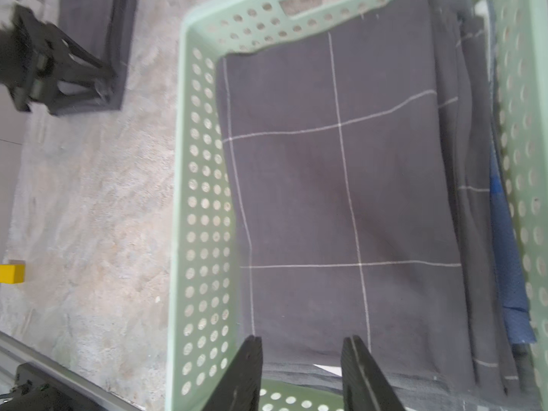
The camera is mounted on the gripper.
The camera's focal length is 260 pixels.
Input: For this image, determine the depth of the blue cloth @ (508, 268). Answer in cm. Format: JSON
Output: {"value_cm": 14.8}
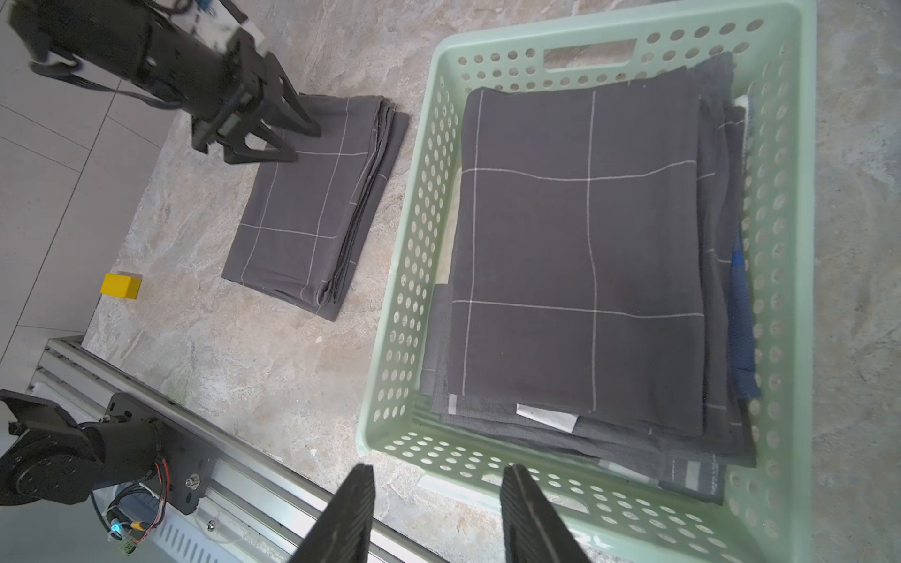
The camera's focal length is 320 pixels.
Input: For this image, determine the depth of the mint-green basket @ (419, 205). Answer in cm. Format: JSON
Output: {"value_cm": 27.4}
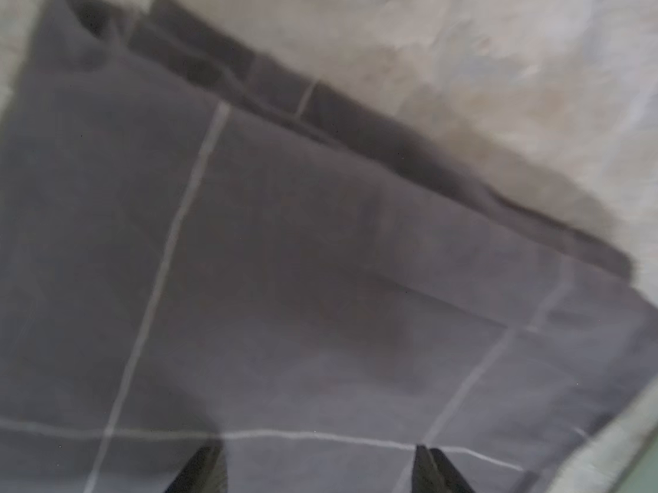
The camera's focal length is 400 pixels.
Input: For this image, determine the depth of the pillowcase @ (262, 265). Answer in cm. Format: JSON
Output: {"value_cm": 9.3}
